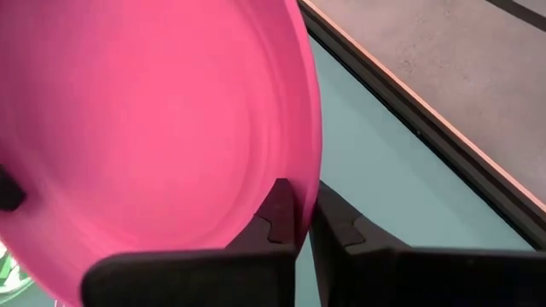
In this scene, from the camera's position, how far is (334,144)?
0.301 m

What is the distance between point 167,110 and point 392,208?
21.9 centimetres

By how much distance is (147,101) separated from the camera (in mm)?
141

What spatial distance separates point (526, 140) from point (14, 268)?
4.838ft

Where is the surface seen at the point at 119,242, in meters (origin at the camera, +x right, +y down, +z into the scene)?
(-0.087, 0.051, 0.157)

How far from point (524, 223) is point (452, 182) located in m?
0.058

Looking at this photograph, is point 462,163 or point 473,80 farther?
point 473,80

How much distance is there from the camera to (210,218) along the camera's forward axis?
0.448 feet

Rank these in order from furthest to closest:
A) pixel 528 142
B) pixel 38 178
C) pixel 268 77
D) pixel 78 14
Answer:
pixel 528 142
pixel 38 178
pixel 78 14
pixel 268 77

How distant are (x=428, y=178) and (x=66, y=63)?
0.294m

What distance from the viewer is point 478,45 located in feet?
4.181

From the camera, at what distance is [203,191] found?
13.7 cm

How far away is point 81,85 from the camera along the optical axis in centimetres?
14.8

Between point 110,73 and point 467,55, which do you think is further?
point 467,55

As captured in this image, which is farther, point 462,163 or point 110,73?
point 462,163

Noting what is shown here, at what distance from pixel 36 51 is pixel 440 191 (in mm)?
315

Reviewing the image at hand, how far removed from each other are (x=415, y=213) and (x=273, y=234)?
23.4 cm

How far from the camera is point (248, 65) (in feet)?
0.367

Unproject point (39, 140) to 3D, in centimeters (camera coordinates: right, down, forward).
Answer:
(-13.2, -0.8, 15.6)

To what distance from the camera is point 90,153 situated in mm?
157

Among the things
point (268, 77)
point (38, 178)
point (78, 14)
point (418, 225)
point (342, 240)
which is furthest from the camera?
point (418, 225)

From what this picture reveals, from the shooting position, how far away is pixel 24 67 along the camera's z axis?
0.144 m

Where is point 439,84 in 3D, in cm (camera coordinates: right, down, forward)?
(75.8, -31.1, 123.5)
